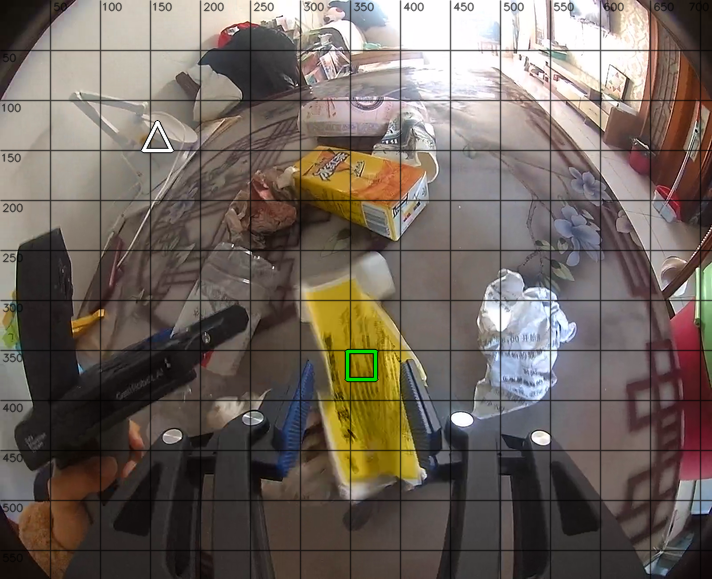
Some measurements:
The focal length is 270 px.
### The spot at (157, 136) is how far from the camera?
Its depth is about 38.3 centimetres.

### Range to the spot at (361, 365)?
It's about 12.1 centimetres away.

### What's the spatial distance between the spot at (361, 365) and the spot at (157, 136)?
Roughly 62.0 centimetres.

